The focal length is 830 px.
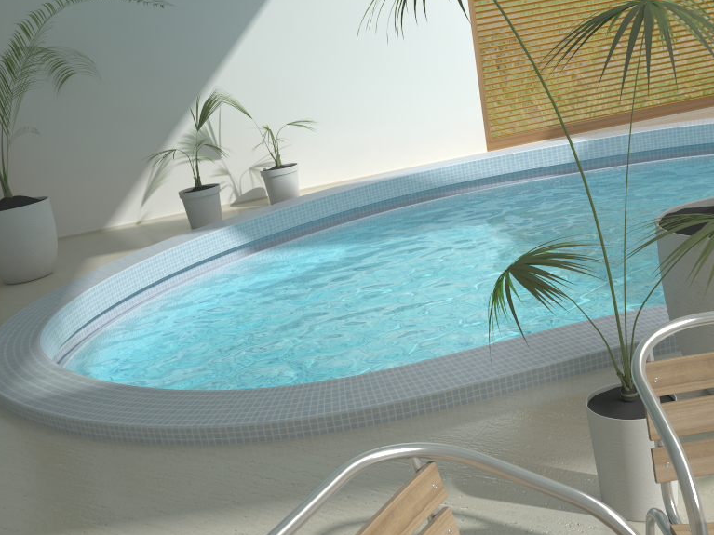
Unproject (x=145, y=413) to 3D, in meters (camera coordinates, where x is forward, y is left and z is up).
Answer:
(3.50, 0.90, -0.62)

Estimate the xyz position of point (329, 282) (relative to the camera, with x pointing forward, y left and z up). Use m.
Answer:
(6.32, 0.21, -0.11)

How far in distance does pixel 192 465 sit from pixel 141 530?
0.43 m

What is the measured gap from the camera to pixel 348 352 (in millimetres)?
4780

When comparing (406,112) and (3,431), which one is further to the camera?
(406,112)

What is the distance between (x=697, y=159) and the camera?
850 cm

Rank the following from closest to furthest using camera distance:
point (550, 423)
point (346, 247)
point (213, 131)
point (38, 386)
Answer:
point (550, 423)
point (38, 386)
point (346, 247)
point (213, 131)

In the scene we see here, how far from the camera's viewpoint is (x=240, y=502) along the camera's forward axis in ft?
9.19

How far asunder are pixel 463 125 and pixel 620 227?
134 inches

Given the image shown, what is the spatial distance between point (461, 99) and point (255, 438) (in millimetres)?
6864

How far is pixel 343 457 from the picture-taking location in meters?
2.99

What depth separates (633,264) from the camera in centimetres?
547

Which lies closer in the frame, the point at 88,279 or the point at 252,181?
the point at 88,279

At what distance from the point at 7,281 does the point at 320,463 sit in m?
4.94

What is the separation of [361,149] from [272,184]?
4.12 ft

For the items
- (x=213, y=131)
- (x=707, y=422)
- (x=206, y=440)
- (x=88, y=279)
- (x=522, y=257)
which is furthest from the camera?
(x=213, y=131)

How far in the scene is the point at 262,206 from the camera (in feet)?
28.6

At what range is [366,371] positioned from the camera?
444cm

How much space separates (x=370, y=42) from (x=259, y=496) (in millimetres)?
7052

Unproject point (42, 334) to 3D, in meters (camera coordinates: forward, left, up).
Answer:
(5.03, 1.92, -0.41)

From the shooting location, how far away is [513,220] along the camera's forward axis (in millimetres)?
7289

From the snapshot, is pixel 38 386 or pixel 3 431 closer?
pixel 3 431

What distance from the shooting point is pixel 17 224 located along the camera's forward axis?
22.1 feet
